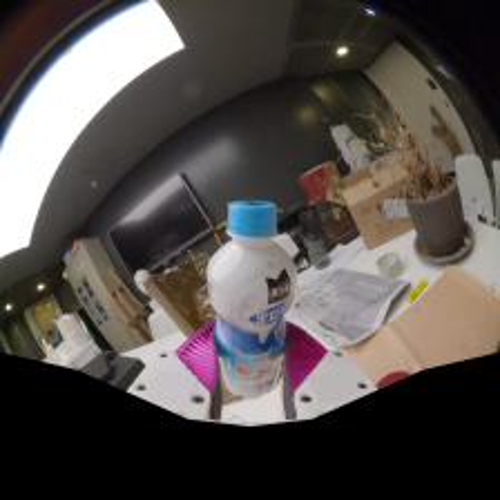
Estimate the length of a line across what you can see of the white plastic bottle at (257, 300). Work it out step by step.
Actual span ≈ 4.3 cm
Edge pixels: (210, 300), (293, 300)
Span in the image = 293 - 210 = 83 px
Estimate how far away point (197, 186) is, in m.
2.360
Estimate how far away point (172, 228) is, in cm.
239.4
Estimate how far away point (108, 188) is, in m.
2.323
